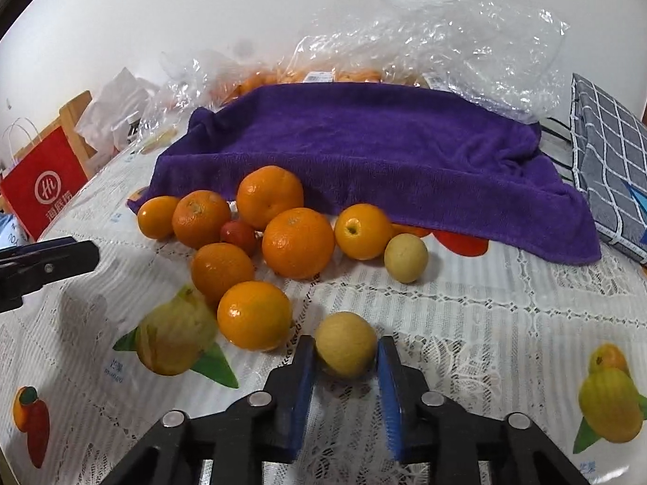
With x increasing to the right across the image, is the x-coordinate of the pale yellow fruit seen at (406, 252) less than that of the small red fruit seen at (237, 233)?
no
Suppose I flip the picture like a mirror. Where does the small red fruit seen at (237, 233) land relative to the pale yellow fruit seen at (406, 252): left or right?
right
